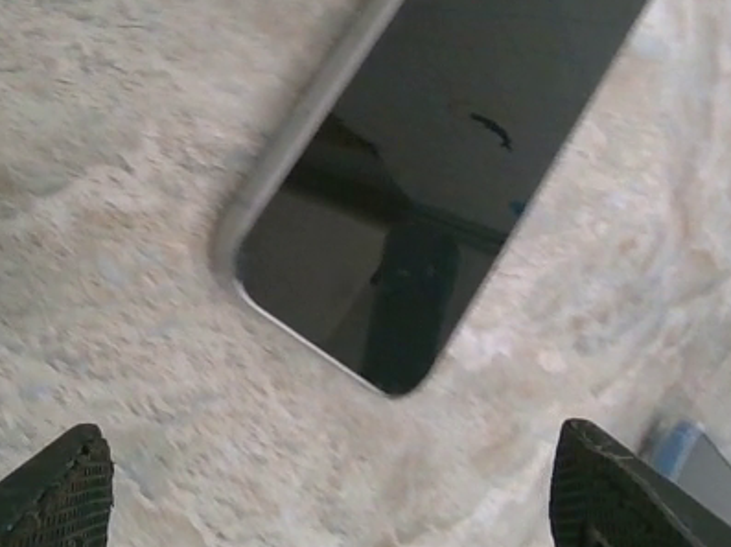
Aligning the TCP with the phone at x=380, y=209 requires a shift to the right.
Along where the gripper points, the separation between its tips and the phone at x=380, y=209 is 6 cm.
